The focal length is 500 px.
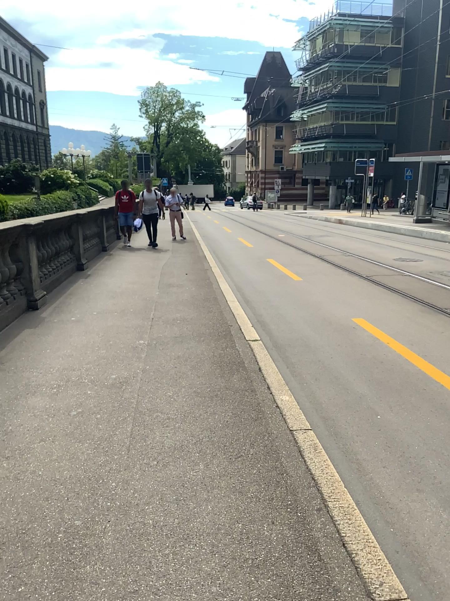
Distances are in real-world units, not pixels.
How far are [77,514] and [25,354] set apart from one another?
230 cm

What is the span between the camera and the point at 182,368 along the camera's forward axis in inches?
156

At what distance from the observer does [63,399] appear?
3.36 m

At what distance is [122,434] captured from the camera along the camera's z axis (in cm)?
293

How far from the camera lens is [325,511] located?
229 cm

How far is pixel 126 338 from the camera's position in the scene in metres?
4.66

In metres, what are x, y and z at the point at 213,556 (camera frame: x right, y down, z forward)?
(-0.04, 1.05, 2.01)

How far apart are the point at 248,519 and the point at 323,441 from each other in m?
1.00

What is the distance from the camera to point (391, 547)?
7.29 ft

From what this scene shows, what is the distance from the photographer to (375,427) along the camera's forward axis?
330 cm

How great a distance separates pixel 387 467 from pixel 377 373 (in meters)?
1.41

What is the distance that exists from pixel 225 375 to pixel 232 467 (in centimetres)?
125

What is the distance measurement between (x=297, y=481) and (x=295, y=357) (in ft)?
6.75

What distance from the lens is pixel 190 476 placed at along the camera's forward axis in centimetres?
254

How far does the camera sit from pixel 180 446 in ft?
9.30

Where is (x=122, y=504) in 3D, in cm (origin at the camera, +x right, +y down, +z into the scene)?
(-47, 97, 230)

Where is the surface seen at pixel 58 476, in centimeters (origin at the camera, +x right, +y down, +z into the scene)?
(-83, 91, 250)

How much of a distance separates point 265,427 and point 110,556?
1.32 metres
